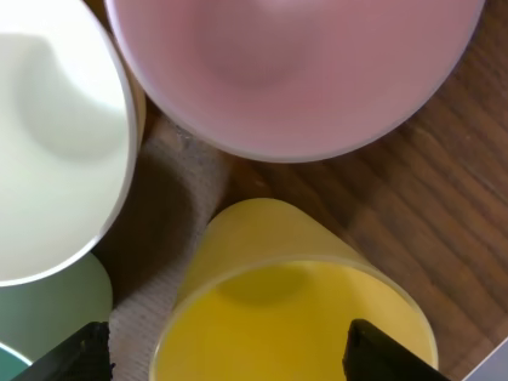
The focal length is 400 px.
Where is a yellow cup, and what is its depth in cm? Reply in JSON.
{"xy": [279, 286], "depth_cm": 19.0}
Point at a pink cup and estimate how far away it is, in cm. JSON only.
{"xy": [290, 67], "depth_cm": 16.3}
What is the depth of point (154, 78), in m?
0.082
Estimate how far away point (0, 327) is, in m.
0.103
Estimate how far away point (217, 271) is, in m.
0.099
